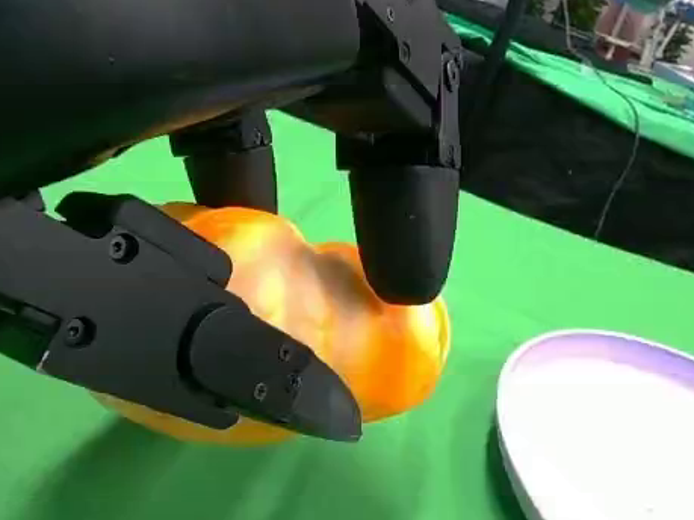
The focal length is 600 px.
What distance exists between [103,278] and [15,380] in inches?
6.45

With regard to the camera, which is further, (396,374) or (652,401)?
(652,401)

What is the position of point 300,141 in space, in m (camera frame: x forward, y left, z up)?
(0.572, 0.045, 0.115)

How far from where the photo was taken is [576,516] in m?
0.23

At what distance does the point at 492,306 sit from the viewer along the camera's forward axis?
1.233 ft

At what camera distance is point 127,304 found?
3.56 inches

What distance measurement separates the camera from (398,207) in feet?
0.46

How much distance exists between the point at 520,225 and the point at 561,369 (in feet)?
0.80

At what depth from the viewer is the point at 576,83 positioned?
2.733 ft

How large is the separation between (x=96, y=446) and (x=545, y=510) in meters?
0.15

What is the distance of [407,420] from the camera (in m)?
0.26

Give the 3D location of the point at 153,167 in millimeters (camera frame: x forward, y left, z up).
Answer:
(423, 136, 66)

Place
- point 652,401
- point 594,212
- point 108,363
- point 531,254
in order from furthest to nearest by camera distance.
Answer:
point 594,212 > point 531,254 > point 652,401 > point 108,363

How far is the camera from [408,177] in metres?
0.14

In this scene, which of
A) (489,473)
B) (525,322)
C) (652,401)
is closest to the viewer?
(489,473)

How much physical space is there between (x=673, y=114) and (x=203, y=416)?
0.97m

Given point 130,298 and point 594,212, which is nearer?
point 130,298

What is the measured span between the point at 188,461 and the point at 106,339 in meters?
0.14

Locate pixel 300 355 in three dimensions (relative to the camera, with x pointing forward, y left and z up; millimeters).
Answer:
(117, 9, -19)

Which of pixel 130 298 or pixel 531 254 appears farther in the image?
pixel 531 254

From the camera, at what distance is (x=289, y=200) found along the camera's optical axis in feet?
1.43

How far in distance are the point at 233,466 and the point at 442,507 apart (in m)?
0.08

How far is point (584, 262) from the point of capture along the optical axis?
48.8cm
